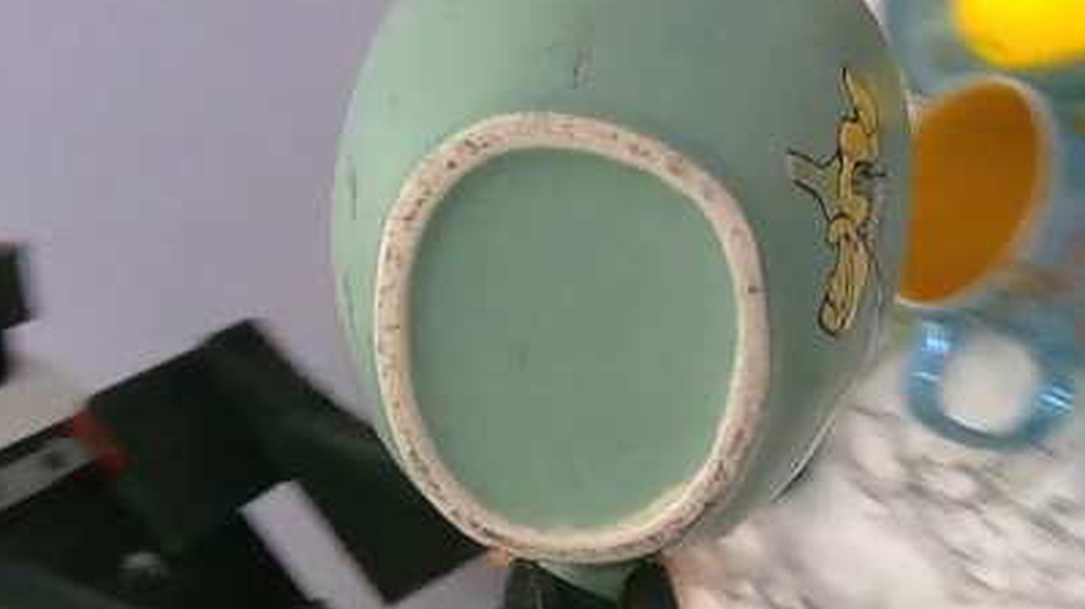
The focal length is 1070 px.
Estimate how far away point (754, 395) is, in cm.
10.3
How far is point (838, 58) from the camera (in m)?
0.111
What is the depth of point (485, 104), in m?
0.097
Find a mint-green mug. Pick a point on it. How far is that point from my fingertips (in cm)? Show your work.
Where the fingertips would meet: pixel (602, 585), depth ~ 14.9 cm
Mint-green mug: pixel (624, 164), depth ~ 9.6 cm
Ahead = object depth - fingertip depth = 9.6 - 14.9 = -5.3 cm
Right of the fingertips ~ 0.4 cm
Down from the fingertips ~ -4.5 cm
Total distance = sqrt(ahead**2 + right**2 + down**2) = sqrt((-5.3)**2 + 0.4**2 + (-4.5)**2) = 7.0 cm
